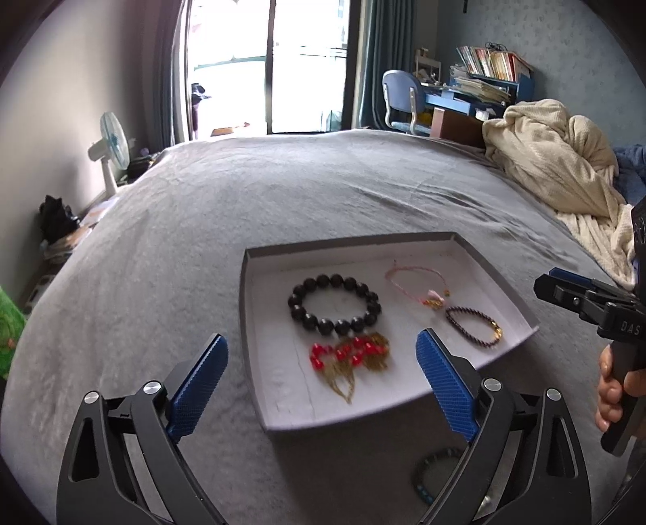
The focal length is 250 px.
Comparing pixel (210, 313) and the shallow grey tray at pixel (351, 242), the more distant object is the shallow grey tray at pixel (351, 242).
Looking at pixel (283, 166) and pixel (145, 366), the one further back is pixel (283, 166).
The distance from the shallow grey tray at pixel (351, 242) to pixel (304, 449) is 0.222 m.
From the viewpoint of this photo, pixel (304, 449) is 0.138 m away.
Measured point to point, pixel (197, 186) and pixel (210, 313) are 0.360 m apart.
